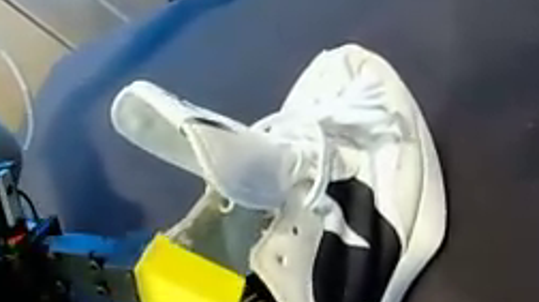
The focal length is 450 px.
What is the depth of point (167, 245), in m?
0.169
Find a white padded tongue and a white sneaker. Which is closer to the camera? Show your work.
White padded tongue: at (249, 165), depth ≈ 17.2 cm
White sneaker: at (326, 202), depth ≈ 20.3 cm
Compare the depths: 17.2 < 20.3
Answer: white padded tongue
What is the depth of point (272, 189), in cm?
18.1
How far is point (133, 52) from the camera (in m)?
0.694
